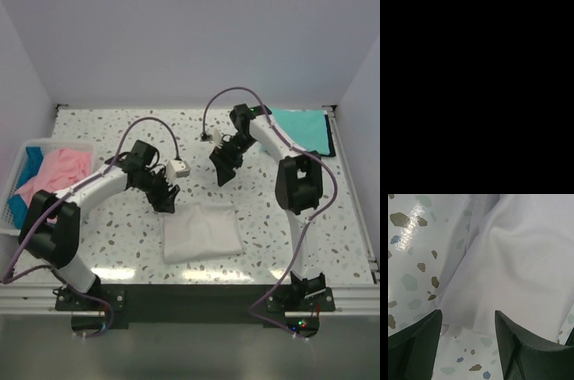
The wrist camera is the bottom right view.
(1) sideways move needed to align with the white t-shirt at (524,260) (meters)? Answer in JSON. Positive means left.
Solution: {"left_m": -0.063}
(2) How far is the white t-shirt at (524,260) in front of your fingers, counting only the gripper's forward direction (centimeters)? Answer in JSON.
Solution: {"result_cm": 5.6}
